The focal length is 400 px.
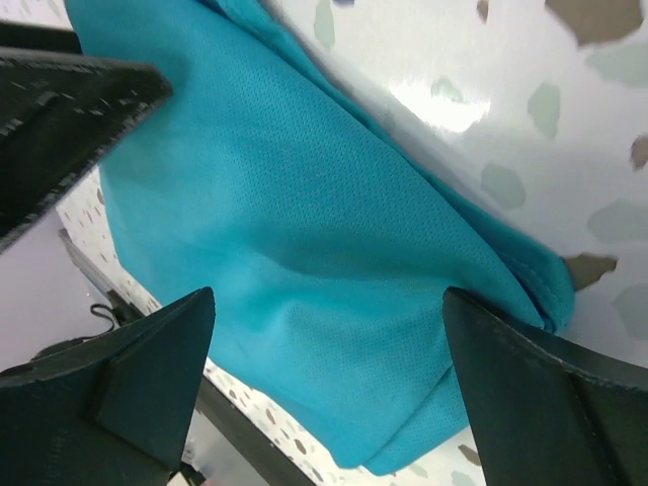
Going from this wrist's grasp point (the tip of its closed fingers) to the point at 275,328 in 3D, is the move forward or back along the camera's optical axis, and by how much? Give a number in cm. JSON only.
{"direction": "forward", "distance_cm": 3.3}

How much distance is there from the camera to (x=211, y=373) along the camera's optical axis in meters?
0.456

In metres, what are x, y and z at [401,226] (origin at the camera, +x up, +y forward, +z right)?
(0.008, 0.130, 0.023)

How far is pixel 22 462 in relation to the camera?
0.198 ft

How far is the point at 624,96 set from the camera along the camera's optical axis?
0.090 metres

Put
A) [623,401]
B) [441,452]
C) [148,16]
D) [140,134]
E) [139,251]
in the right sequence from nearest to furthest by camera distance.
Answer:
[623,401], [148,16], [140,134], [441,452], [139,251]

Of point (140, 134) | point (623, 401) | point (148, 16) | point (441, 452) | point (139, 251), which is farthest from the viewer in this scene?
point (139, 251)

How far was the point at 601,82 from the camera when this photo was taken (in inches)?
3.60

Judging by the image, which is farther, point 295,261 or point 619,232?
point 295,261

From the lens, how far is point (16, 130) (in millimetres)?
128

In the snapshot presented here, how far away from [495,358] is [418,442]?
0.263ft

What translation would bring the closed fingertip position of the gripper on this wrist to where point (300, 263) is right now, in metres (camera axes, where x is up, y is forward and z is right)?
(0.012, 0.011, -0.011)

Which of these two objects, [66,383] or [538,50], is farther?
[538,50]

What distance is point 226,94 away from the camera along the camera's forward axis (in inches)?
5.79

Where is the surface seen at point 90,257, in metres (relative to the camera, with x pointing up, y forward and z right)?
(-0.014, 0.653, -0.400)

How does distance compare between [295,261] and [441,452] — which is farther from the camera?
[441,452]

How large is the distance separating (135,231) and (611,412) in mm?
231

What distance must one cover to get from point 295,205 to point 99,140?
0.074 m

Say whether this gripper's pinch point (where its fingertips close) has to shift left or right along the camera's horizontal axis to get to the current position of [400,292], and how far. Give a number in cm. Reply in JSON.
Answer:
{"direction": "right", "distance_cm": 2.6}

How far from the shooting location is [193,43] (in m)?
0.148

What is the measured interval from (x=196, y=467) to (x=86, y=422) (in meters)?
0.986

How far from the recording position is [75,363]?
0.255 feet

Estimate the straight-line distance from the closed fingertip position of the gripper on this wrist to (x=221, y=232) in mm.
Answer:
59

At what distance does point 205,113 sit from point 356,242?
0.078 metres

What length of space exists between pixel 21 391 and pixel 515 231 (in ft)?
0.407

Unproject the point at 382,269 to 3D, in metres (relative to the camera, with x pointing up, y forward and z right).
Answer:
(-0.007, 0.144, 0.018)

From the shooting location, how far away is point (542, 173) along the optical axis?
0.110 m
